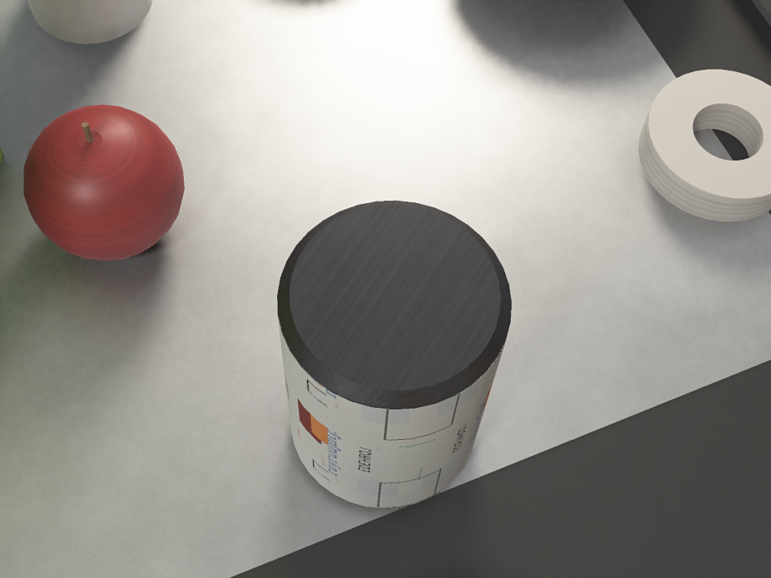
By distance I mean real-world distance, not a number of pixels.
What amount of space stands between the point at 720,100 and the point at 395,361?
0.822ft

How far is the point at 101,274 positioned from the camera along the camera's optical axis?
45.7 centimetres

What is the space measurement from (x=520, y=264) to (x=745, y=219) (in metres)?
0.11

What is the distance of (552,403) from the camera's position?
1.431 feet

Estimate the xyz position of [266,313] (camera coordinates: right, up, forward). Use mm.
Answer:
(-50, -10, 451)

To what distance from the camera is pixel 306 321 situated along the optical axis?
32.7cm

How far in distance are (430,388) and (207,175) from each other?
0.677ft

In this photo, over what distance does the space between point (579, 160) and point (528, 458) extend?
0.488ft

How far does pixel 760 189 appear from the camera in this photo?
18.39 inches

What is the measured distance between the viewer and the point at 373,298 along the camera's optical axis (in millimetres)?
332

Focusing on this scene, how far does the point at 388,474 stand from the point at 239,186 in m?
0.17

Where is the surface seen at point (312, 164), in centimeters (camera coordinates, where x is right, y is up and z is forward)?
(-3.4, 5.7, 48.8)

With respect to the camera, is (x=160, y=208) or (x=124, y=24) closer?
(x=160, y=208)

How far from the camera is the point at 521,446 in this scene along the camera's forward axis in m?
0.43

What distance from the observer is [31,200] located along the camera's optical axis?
0.42 metres

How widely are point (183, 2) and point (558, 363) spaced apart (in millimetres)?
260

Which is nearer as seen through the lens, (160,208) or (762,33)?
(160,208)

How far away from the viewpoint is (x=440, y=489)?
0.41 metres

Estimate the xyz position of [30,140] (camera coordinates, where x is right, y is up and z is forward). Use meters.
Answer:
(-0.163, 0.068, 0.489)

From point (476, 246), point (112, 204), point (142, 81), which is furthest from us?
point (142, 81)

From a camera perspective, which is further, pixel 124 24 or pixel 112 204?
pixel 124 24

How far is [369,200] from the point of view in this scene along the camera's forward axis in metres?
0.48

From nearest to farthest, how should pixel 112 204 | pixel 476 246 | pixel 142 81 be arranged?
pixel 476 246 < pixel 112 204 < pixel 142 81
